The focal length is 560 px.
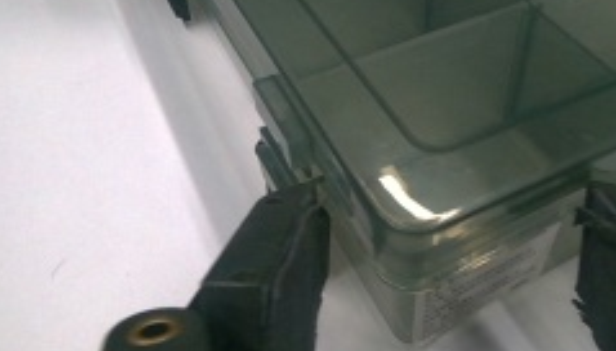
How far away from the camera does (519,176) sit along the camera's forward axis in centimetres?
9.2

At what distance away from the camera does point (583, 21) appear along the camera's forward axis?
139 mm

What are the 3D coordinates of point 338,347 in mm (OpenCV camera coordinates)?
(7, 39, 126)

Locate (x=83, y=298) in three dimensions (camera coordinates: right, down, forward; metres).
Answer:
(-0.053, 0.029, 0.144)

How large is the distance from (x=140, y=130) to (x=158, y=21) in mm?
55

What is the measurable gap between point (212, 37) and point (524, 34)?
11.4 cm

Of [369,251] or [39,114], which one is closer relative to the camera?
[369,251]

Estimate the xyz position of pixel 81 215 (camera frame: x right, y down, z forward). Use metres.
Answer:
(-0.059, 0.011, 0.160)

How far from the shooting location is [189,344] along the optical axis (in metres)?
0.064

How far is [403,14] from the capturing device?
181 millimetres

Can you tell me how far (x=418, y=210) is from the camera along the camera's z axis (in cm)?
9.0

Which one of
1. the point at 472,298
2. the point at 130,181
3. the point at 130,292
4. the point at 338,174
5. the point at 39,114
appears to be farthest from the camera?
the point at 39,114

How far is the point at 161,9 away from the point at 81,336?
129mm

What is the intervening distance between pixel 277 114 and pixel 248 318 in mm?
49

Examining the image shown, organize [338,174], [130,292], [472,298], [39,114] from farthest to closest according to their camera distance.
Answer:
[39,114]
[130,292]
[472,298]
[338,174]

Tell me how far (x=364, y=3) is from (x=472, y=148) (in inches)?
3.53

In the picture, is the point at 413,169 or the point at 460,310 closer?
the point at 413,169

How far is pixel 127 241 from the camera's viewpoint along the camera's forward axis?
0.502 feet

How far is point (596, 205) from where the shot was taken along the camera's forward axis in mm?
87

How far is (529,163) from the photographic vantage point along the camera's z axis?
94 mm

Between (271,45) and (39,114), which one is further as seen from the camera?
(39,114)

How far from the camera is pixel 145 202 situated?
16.1cm

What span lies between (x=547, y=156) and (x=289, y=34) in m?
0.060
